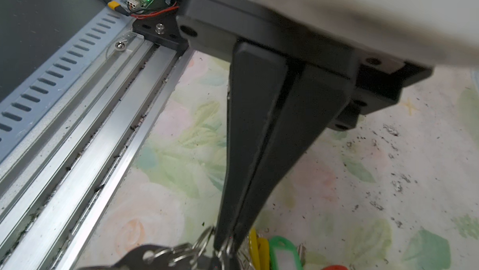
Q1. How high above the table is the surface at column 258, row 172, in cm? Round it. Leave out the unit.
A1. 12

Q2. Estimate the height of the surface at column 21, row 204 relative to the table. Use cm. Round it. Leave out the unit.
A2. 0

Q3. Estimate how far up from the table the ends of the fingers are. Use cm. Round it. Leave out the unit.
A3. 10

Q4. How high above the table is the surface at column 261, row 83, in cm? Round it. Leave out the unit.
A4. 14

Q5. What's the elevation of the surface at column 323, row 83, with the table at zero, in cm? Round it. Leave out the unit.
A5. 15

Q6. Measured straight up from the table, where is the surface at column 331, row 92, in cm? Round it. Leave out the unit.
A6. 15

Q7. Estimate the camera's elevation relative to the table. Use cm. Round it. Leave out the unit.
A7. 21

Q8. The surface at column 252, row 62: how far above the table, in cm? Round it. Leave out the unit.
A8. 15

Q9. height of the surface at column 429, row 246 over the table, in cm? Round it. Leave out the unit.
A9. 0

